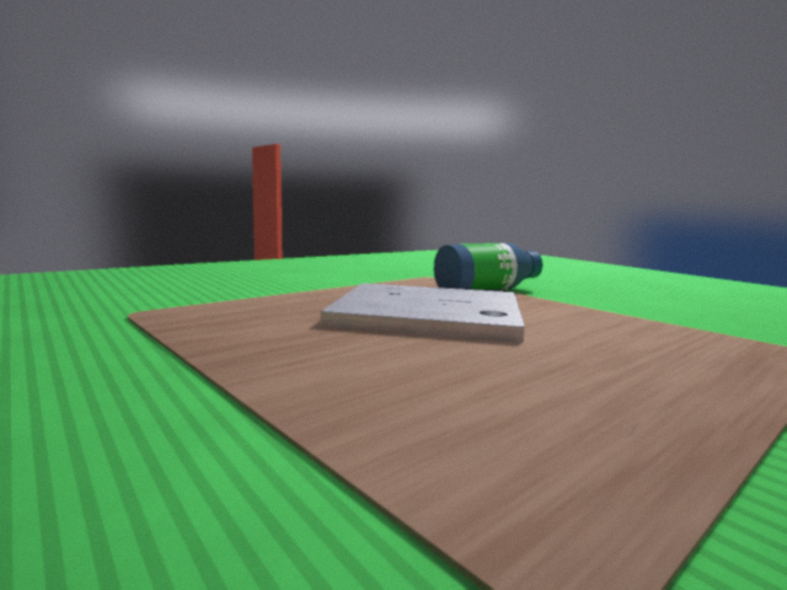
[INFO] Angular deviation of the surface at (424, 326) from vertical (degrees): 1
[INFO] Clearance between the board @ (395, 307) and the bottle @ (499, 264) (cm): 1.6
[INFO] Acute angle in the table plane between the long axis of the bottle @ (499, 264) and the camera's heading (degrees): 60
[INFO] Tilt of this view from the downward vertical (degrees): 79
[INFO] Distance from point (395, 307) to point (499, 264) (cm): 16.0
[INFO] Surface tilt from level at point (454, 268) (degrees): 90
